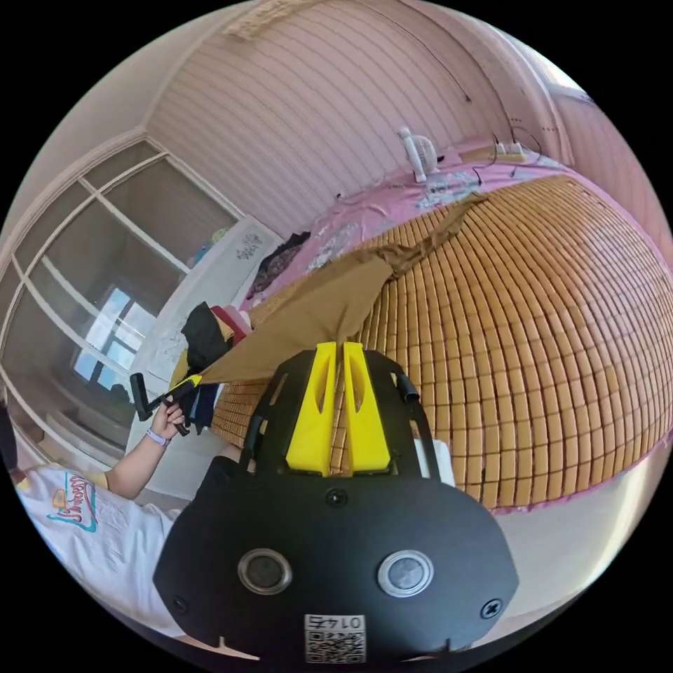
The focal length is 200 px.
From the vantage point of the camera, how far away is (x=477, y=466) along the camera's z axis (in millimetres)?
166

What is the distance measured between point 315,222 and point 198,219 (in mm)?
1226

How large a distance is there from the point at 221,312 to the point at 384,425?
0.913 m

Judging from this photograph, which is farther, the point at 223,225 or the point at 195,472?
the point at 223,225

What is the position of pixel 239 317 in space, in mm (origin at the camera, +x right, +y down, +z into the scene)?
(-444, -116, 822)

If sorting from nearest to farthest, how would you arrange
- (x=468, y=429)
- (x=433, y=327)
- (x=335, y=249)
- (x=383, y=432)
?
(x=383, y=432) < (x=468, y=429) < (x=433, y=327) < (x=335, y=249)

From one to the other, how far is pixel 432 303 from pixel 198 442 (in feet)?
4.014

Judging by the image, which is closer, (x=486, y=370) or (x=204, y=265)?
(x=486, y=370)

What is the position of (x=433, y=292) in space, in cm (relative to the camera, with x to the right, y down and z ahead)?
(17.8, -9.4, 33.4)

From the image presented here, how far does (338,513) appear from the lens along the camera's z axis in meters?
0.040

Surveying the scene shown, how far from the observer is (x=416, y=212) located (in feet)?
1.778

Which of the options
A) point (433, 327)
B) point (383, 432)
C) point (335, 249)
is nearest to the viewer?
point (383, 432)

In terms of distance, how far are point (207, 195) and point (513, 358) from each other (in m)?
2.308

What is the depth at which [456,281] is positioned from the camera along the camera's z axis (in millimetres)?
314

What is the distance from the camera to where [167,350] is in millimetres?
855

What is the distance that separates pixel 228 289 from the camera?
121.0cm

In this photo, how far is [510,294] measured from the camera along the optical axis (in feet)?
0.760

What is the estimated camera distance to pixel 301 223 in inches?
59.70

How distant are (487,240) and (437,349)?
27.7cm

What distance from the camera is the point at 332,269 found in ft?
2.138

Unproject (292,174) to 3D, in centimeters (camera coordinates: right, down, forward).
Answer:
(-34.9, -130.3, 117.2)

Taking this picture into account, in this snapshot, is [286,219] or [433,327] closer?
[433,327]

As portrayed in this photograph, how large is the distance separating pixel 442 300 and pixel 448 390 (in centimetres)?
16.3
